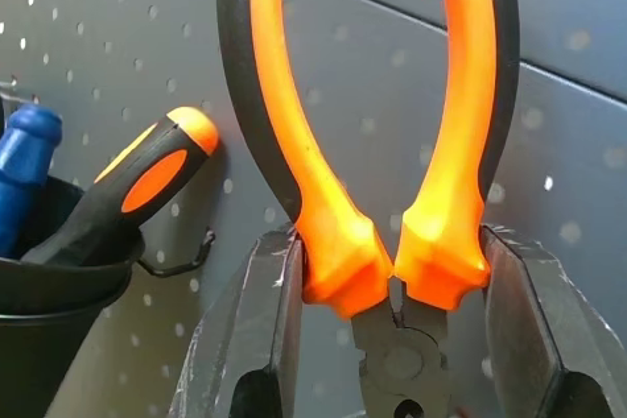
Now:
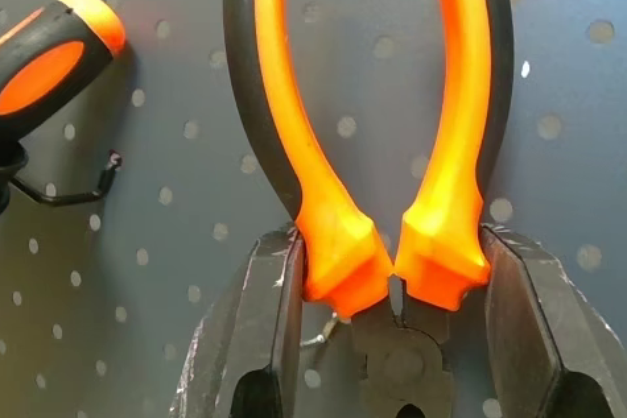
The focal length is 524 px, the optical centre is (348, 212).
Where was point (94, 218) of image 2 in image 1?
[193, 281]
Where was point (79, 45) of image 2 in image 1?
[183, 152]
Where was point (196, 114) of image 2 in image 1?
[274, 202]
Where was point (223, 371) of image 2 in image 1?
on the gripper
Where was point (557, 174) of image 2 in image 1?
[576, 277]
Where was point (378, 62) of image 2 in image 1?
[423, 170]
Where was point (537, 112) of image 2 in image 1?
[559, 222]
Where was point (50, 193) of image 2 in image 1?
[160, 260]
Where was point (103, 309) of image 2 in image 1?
hidden
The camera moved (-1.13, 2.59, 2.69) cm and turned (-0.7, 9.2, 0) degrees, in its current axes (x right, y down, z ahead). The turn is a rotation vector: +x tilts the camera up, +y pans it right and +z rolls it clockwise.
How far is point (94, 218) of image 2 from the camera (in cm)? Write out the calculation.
In image 1: (193, 281)
Lens distortion: small
Corrected for the turn = (193, 281) rotated by (0.7, -9.2, 0) degrees = (96, 279)
Shift in y = 279 - 218 = 61 px
Pixels from centre = 279 - 212 = 67 px
Depth = (focal length * move down - pixels from centre * move ahead) / shift = (524 * 2.59 - 67 * 2.69) / 61 = (1357.16 - 180.23) / 61 = 1176.93 / 61 = 19.3 cm
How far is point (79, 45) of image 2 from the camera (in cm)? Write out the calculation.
In image 1: (183, 152)
Lens distortion: small
Corrected for the turn = (183, 152) rotated by (0.7, -9.2, 0) degrees = (84, 141)
Shift in y = 141 - 45 = 96 px
Pixels from centre = 141 - 212 = -71 px
Depth = (focal length * move down - pixels from centre * move ahead) / shift = (524 * 2.59 - (-71) * 2.69) / 96 = (1357.16 - (-190.99)) / 96 = 1548.15 / 96 = 16.1 cm
